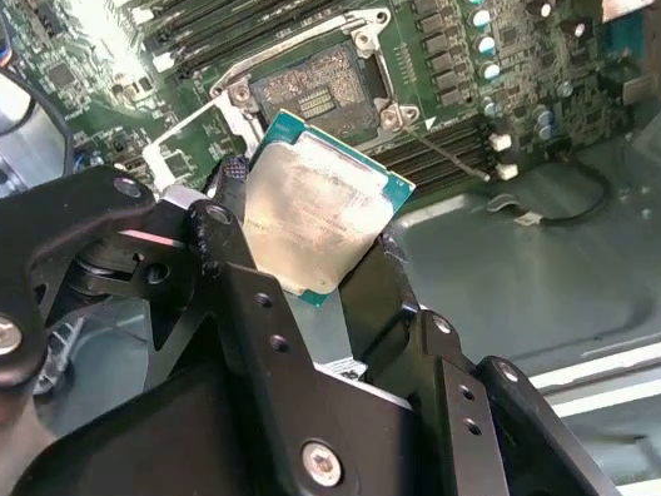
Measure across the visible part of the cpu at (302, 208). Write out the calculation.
True span ≈ 4.3 cm
Opposite edges: (246, 176), (370, 248)
Span in the image = √((370 − 246)² + (248 − 176)²) = 143 px
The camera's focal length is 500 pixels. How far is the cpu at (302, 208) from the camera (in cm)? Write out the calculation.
Distance from the camera = focal length × true span / span in the image = 500 × 4.3 / 143 = 15.0 cm
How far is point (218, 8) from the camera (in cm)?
24.8
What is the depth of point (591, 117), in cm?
28.1
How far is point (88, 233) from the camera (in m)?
0.088
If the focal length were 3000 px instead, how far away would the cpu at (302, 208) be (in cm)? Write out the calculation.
Distance from the camera = focal length × true span / span in the image = 3000 × 4.3 / 143 = 90.2 cm
